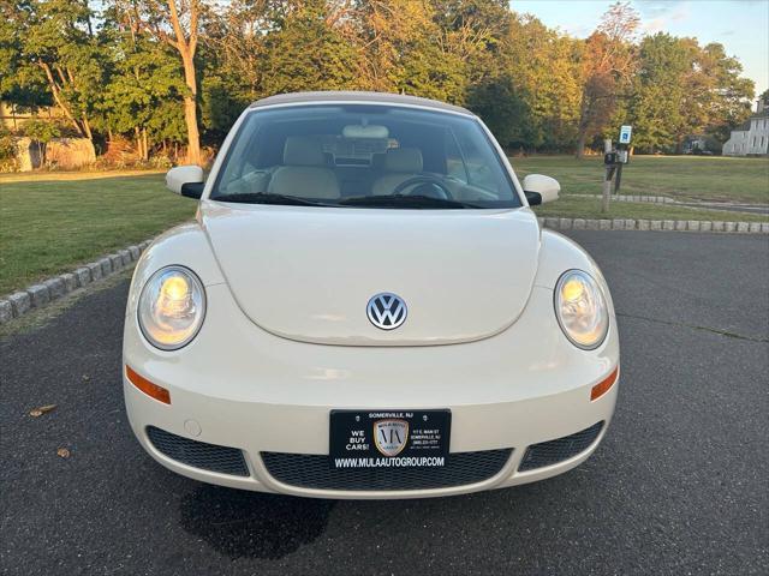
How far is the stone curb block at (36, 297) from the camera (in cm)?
449.6
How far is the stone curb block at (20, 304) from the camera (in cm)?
427.0
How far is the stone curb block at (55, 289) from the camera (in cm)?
473.8
